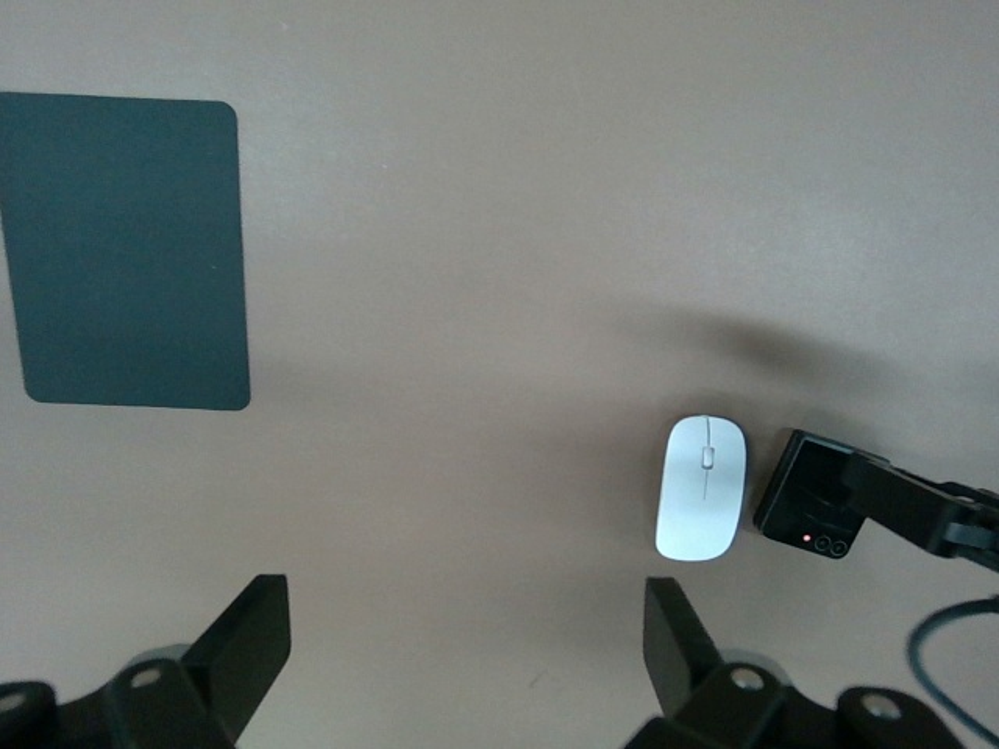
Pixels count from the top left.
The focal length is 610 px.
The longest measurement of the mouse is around one hundred ten millimetres.
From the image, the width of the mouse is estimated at sixty millimetres.
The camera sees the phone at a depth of four hundred thirty-four millimetres.
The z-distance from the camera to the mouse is four hundred twenty-four millimetres.
